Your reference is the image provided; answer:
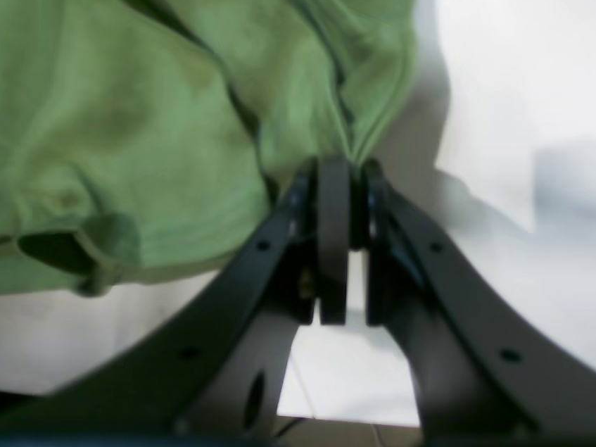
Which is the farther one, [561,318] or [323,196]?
[561,318]

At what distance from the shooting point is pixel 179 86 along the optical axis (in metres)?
0.154

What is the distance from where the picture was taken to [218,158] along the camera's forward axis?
155 mm

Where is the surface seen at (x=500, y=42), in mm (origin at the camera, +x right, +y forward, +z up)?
(64, 113, 57)

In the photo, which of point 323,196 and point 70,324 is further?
point 70,324

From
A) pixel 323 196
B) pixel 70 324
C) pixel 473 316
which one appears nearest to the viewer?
pixel 473 316

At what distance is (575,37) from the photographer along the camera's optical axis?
10.3 centimetres

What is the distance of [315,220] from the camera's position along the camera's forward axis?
97 mm

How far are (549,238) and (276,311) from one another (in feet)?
0.344

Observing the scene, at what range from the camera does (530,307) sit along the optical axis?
14.0 centimetres

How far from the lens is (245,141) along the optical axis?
0.478 ft

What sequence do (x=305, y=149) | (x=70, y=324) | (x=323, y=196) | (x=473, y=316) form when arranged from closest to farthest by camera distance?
(x=473, y=316), (x=323, y=196), (x=305, y=149), (x=70, y=324)

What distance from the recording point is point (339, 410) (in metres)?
0.207

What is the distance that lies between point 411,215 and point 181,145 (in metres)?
0.107

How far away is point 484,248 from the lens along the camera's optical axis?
0.140 metres

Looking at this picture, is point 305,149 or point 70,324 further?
point 70,324

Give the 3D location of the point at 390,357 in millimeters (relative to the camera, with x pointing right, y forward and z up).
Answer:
(44, 178, -63)

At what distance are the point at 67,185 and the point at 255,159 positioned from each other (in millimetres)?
108

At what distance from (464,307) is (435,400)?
2.2 cm

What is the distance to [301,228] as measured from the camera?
0.303 ft

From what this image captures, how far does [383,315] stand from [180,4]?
0.125 meters

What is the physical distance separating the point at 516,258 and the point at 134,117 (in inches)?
6.45

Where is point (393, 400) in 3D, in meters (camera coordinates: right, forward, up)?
(0.048, 0.187, -0.087)
